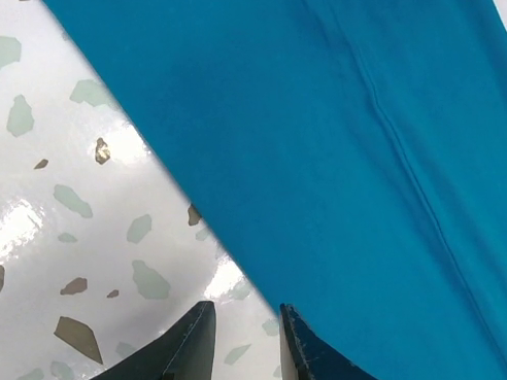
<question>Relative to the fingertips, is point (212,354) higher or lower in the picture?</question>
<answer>lower</answer>
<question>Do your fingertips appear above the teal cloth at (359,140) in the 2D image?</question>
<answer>no</answer>
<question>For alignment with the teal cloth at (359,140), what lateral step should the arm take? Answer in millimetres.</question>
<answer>right 56mm</answer>
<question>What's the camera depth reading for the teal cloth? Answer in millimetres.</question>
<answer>208mm</answer>
